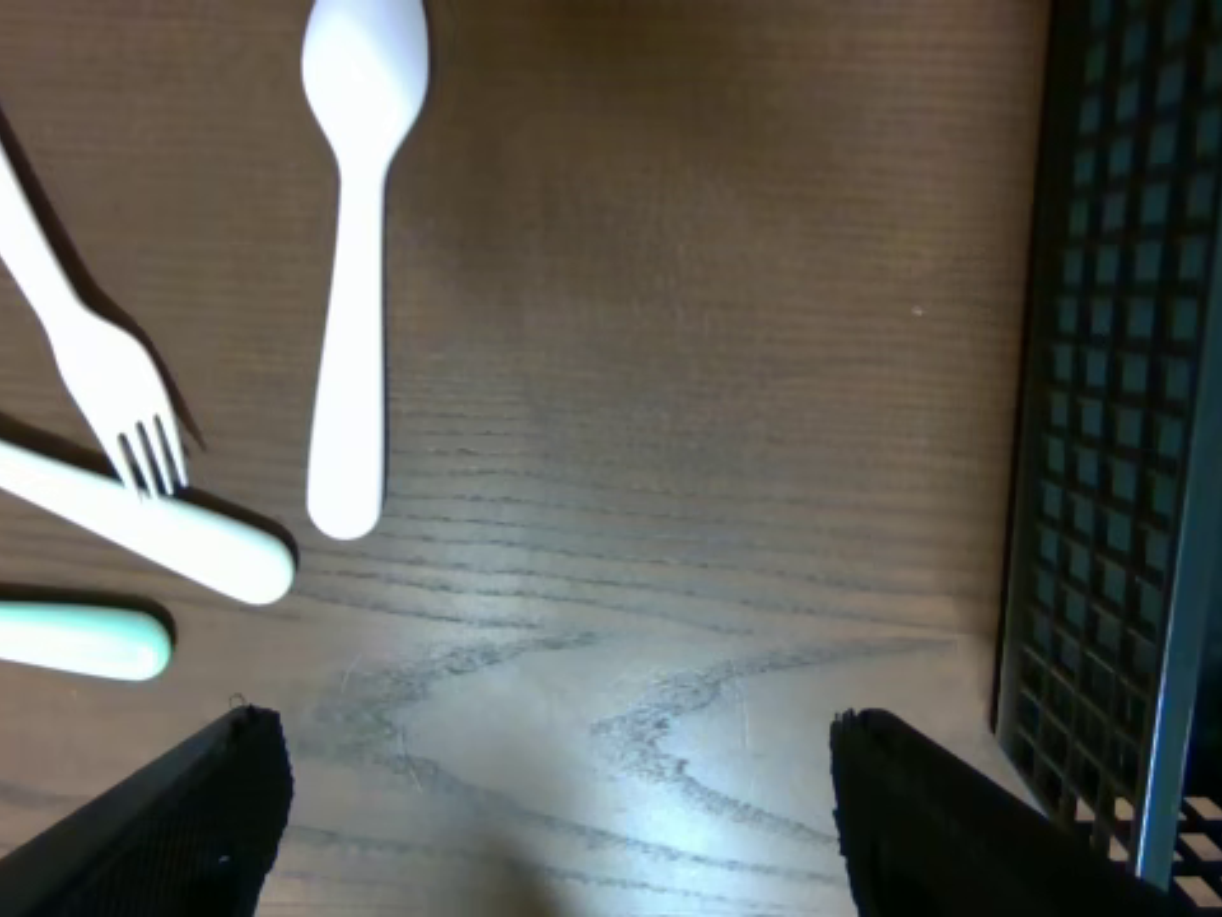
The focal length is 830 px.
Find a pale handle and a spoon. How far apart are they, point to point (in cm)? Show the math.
Pale handle: pixel (350, 406), depth ≈ 23.9 cm
Spoon: pixel (72, 638), depth ≈ 25.0 cm
Offset in the image plane ≈ 11.2 cm
Depth offset = 25.0 - 23.9 = 1.1 cm
Distance = sqrt(offset in the image plane^2 + depth offset^2) = sqrt(11.2^2 + 1.1^2) = 11.3 cm
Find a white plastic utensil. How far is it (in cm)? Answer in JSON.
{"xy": [367, 72], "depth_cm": 21.7}
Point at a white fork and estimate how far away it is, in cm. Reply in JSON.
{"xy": [105, 365], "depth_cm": 23.4}
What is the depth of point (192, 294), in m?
0.24
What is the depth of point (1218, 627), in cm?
24.5
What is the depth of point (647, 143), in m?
0.23
